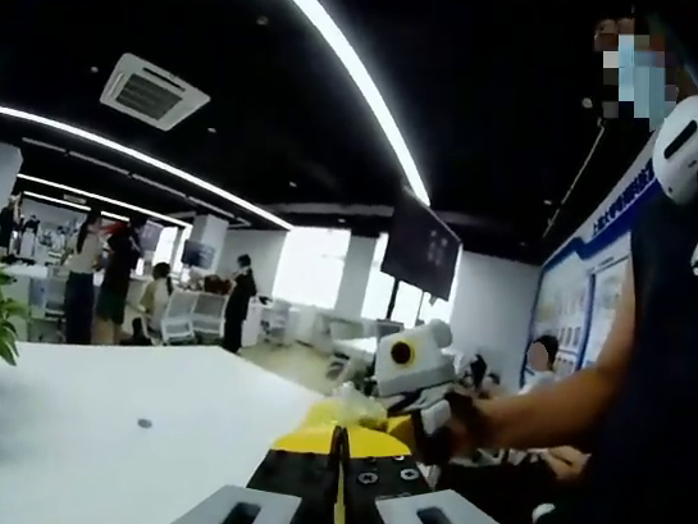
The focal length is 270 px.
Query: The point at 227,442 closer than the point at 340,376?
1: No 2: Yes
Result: 2
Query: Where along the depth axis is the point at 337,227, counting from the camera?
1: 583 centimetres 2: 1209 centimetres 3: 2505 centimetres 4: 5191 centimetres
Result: 1
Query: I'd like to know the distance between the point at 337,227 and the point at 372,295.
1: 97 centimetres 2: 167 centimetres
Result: 2
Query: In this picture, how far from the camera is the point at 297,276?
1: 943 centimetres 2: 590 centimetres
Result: 2
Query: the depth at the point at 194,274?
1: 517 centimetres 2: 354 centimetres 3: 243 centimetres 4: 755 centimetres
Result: 2
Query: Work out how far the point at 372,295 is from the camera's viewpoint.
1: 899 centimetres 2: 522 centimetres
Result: 2
